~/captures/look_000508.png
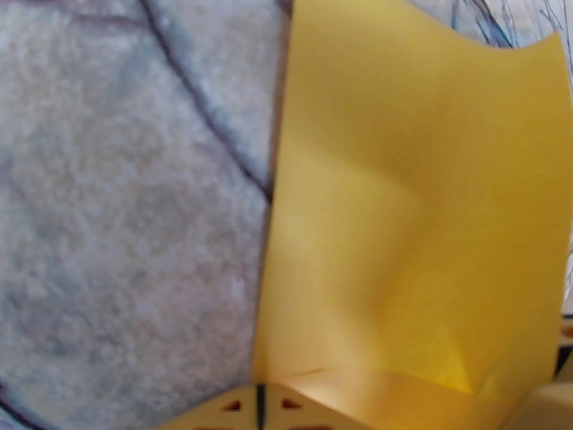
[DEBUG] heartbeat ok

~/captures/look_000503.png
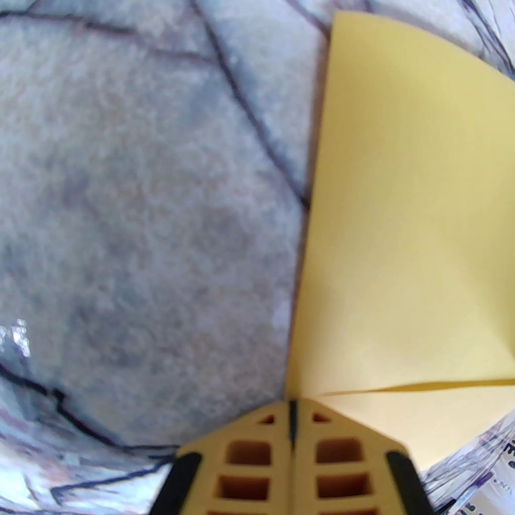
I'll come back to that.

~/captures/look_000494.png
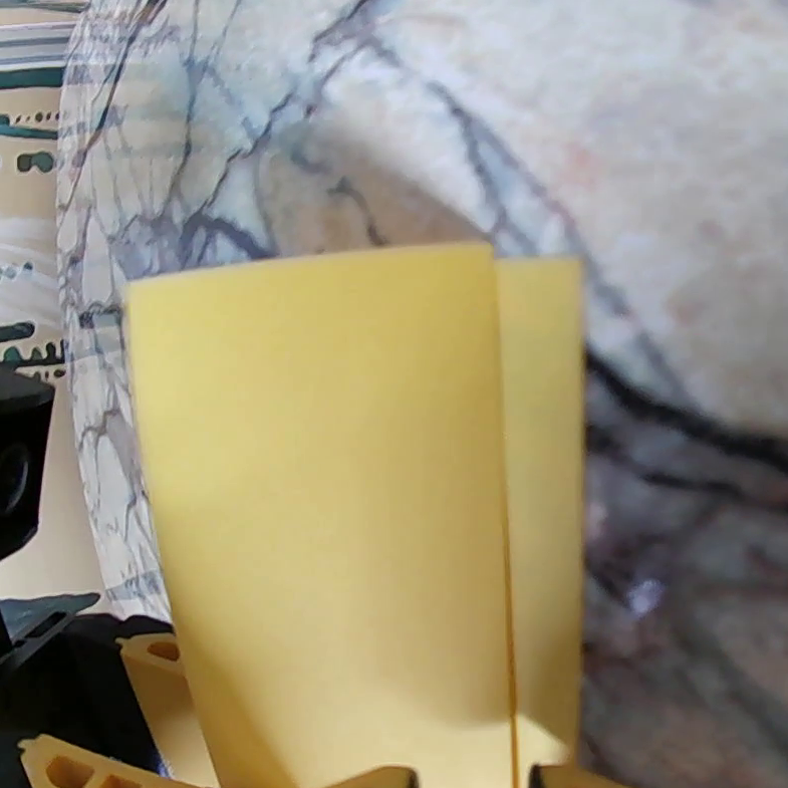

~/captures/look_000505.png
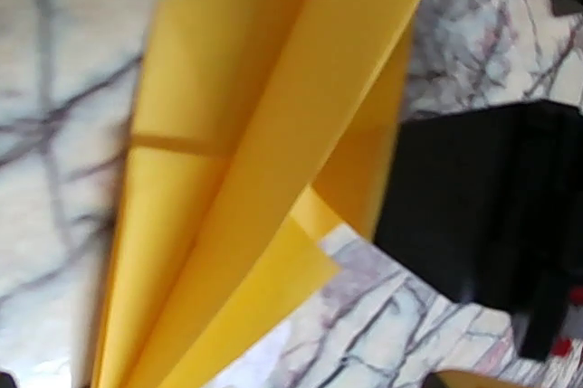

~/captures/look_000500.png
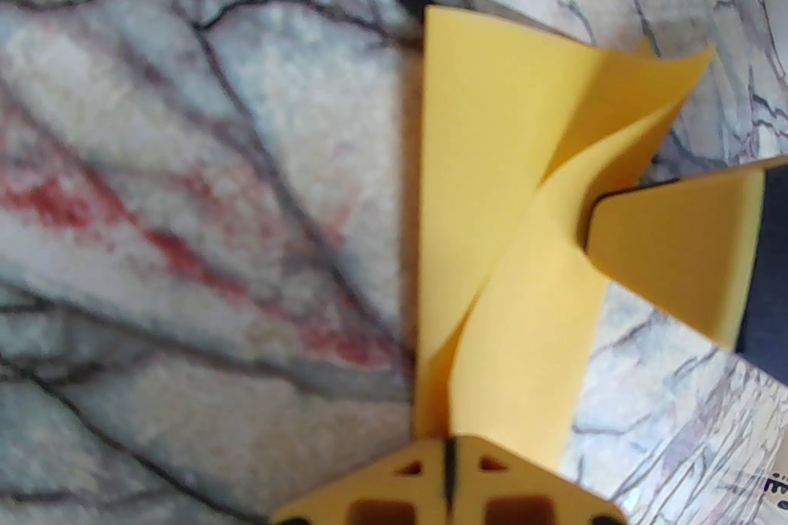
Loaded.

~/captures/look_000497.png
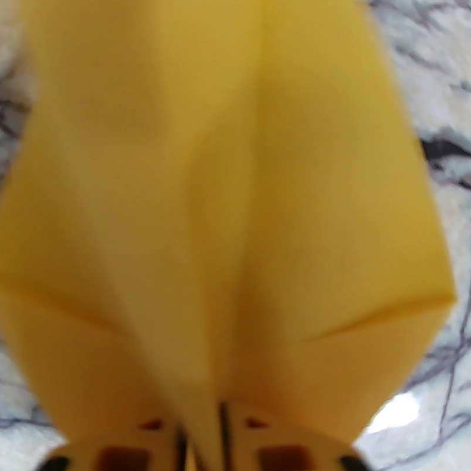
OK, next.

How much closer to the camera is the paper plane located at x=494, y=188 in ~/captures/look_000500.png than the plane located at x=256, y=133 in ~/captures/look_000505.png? 7.8 cm
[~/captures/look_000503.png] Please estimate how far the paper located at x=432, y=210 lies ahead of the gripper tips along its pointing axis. 1.7 cm
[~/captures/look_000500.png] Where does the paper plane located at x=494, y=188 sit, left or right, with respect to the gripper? right
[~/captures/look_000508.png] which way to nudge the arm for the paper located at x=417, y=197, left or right right
